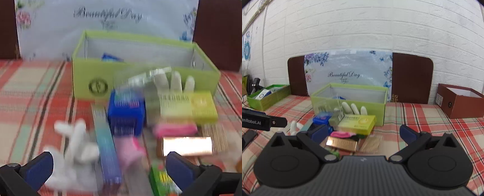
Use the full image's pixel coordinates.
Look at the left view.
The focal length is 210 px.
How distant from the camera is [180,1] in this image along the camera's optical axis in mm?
487

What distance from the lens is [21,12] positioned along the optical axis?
455 mm

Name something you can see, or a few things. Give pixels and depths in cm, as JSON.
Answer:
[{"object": "yellow-green box", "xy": [188, 107], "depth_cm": 33.0}, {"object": "white glove", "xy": [76, 149], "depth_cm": 24.5}, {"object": "shiny copper-coloured box", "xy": [186, 146], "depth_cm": 27.8}, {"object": "blue box", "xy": [126, 112], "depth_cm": 29.6}, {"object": "green open box", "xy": [98, 72], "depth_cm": 35.5}, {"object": "long blue-purple box", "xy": [108, 160], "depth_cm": 23.2}]

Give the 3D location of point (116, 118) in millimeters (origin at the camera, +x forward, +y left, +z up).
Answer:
(301, 6, -30)

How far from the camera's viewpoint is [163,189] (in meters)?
0.23

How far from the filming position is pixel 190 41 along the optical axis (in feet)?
1.80

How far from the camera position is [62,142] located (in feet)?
0.98

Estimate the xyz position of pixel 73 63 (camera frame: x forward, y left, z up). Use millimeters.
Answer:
(343, 79, 59)

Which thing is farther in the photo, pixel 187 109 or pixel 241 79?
pixel 241 79

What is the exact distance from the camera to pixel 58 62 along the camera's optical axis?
1.698 feet

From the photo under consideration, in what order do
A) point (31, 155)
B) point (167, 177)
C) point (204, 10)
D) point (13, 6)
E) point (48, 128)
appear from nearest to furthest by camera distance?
point (167, 177) < point (31, 155) < point (48, 128) < point (13, 6) < point (204, 10)

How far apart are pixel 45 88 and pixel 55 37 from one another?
0.17 m

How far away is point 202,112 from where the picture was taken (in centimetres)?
31.6

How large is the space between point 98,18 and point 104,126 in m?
0.32

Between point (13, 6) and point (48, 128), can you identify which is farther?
point (13, 6)

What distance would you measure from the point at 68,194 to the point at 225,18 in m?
0.58

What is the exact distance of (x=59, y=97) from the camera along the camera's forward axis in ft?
1.28

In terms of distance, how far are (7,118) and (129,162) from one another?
22.2cm
